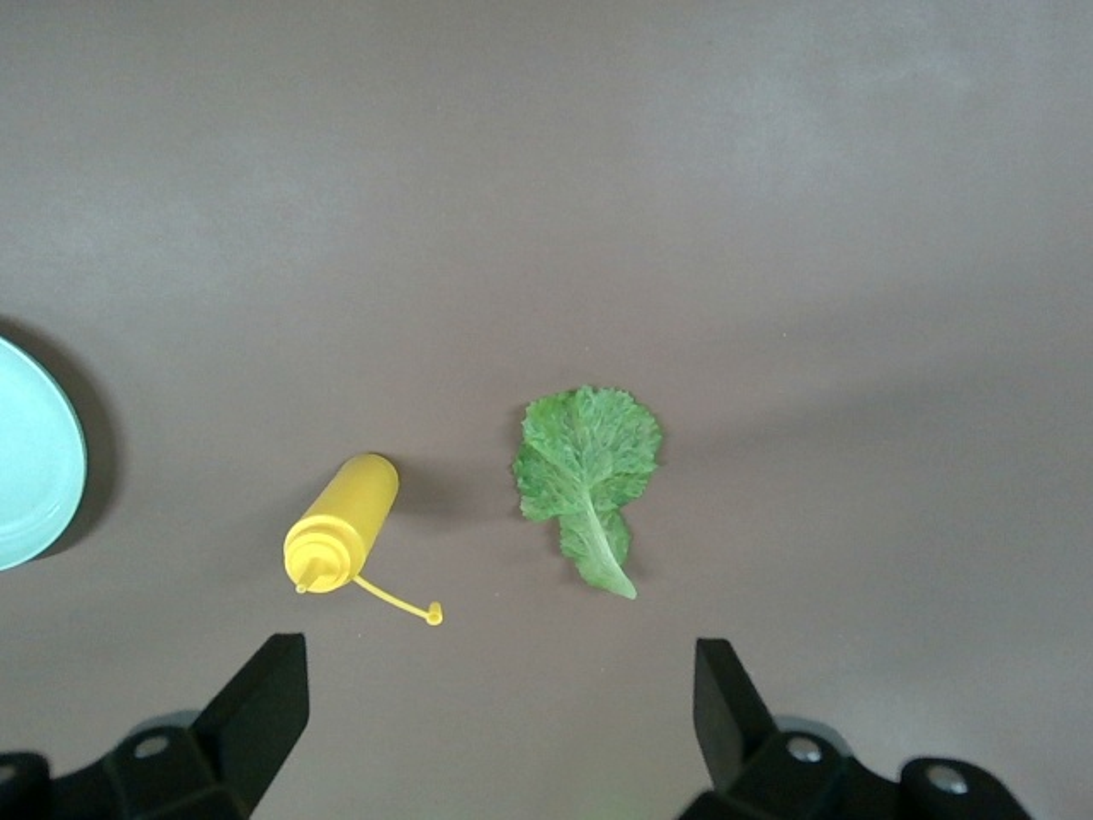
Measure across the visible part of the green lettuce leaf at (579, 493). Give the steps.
Real size ≈ 13.8 cm
Opposite edges: (569, 558), (597, 389)
Apparent size = √((597 − 569)² + (558 − 389)²) = 171 px
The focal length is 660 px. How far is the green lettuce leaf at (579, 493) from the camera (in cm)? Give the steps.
Depth = focal length × real size / apparent size = 660 × 13.8 / 171 = 53.3 cm
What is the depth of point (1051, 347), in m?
0.54
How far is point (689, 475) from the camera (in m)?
0.54
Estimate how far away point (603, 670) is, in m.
0.58
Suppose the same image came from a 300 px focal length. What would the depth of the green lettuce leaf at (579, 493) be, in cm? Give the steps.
Depth = focal length × real size / apparent size = 300 × 13.8 / 171 = 24.2 cm
